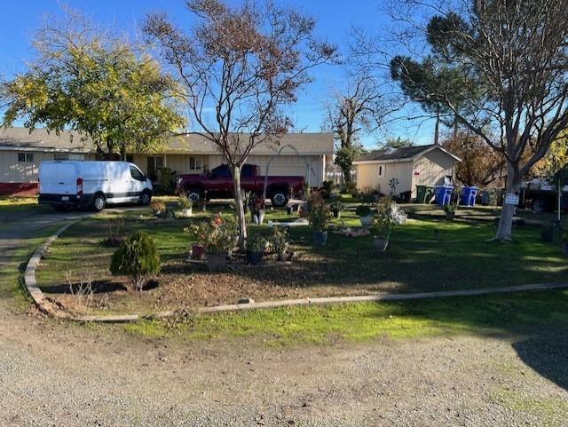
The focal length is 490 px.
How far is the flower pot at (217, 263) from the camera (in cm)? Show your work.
Endpoints: (205, 262), (227, 262)
Real size ≈ 36.4 cm
Size in the image = 227 − 205 = 22 px
Depth = focal length × real size ÷ size in the image = 490 × 36.4 ÷ 22 = 810.7 cm
